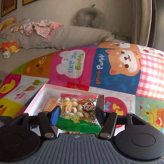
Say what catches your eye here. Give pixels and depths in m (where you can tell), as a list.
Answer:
- snack bag [79, 112]
- box [35, 101]: 0.246 m

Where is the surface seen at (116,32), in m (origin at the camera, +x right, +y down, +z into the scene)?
(0.381, -0.534, 0.875)

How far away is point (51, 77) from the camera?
432mm

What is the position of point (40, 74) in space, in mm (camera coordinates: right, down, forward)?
(-208, -38, 439)

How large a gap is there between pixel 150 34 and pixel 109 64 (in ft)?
1.679

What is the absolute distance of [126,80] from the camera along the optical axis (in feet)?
1.129

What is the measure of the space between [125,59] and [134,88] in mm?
118

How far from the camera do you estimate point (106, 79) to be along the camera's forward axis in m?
0.366

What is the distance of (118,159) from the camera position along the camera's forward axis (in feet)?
0.110

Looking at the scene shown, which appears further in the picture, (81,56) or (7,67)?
(7,67)

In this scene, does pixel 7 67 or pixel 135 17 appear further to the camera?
pixel 7 67

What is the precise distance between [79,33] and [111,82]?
759 millimetres

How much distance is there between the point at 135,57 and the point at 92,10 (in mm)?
881

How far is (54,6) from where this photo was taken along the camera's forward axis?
95.3cm

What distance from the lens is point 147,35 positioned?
0.497 m

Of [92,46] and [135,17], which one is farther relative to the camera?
[135,17]

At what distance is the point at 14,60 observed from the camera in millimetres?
829

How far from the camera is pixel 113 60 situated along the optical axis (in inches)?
13.92
